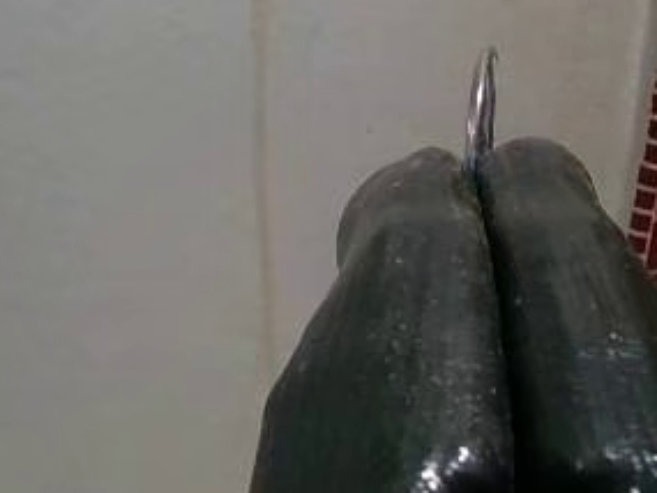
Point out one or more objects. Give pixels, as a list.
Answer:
- thin metal ring [480,93]

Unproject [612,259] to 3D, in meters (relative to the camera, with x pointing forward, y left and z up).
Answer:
(0.073, -0.023, -0.001)

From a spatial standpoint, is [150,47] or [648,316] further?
[150,47]

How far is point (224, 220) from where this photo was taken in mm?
681

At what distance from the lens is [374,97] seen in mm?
650

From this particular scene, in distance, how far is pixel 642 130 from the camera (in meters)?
0.679

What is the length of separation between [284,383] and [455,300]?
0.044 ft

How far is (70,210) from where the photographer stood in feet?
2.161

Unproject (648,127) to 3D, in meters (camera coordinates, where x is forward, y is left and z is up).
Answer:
(0.675, -0.240, 0.088)

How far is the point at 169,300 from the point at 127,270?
39mm

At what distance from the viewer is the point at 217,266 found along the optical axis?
2.290ft

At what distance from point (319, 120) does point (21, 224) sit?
216 millimetres

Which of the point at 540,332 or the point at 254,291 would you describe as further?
the point at 254,291

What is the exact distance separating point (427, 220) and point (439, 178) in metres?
0.011

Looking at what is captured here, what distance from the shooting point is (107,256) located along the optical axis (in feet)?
2.233

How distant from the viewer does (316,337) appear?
2.71 inches

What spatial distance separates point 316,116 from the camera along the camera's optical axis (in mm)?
651
